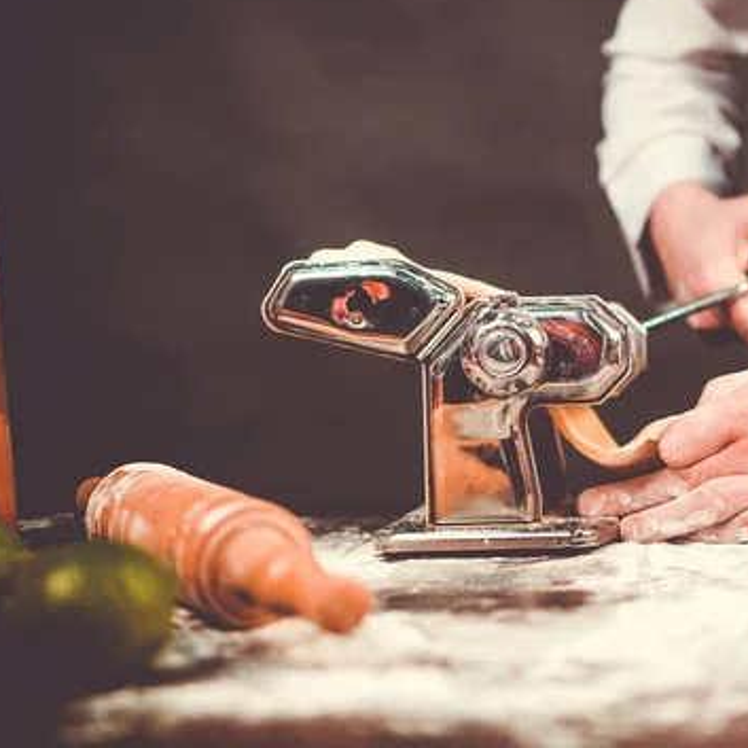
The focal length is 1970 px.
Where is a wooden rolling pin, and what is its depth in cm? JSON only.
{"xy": [221, 547], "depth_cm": 99.8}
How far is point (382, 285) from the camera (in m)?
1.19
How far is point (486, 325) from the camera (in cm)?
120.2
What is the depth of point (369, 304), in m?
1.19
